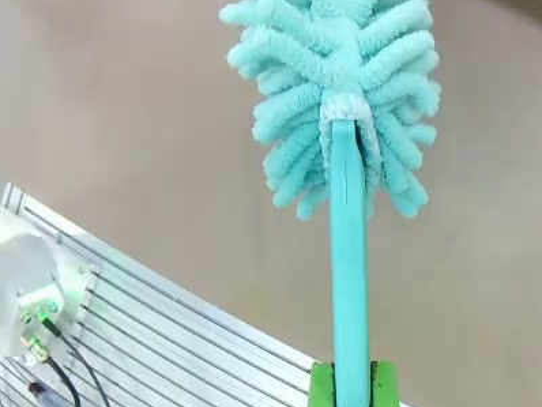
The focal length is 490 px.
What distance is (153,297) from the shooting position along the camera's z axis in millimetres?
694

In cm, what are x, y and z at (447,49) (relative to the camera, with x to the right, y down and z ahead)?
(16.9, -15.4, 44.5)

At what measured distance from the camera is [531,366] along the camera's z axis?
42.2 centimetres

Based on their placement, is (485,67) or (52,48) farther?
(52,48)

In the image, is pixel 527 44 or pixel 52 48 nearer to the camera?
pixel 527 44

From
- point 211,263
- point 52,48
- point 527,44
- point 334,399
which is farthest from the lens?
point 52,48

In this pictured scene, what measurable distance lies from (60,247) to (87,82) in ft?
0.975

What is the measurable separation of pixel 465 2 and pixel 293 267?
322mm

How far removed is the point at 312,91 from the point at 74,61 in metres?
0.525

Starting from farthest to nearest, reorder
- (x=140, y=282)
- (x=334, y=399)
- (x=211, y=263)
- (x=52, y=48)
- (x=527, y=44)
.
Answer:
(x=140, y=282) → (x=52, y=48) → (x=211, y=263) → (x=527, y=44) → (x=334, y=399)

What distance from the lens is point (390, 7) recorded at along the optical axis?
13.2 centimetres

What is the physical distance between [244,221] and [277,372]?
10.12 inches

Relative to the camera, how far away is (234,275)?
50.7 cm

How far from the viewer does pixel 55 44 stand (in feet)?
1.873

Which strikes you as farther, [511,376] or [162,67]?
[162,67]

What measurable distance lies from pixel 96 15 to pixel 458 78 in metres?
0.426

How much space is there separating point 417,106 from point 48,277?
70.6cm

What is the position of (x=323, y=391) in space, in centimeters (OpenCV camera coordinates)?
(1.3, 4.8, 11.9)

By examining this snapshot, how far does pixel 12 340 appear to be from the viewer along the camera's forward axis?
671mm

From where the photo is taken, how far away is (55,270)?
72.4 centimetres

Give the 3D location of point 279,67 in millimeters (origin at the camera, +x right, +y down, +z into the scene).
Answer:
(2, -38, 133)

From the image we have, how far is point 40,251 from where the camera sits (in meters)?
0.719

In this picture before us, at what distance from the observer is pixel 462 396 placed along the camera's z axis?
0.442 m
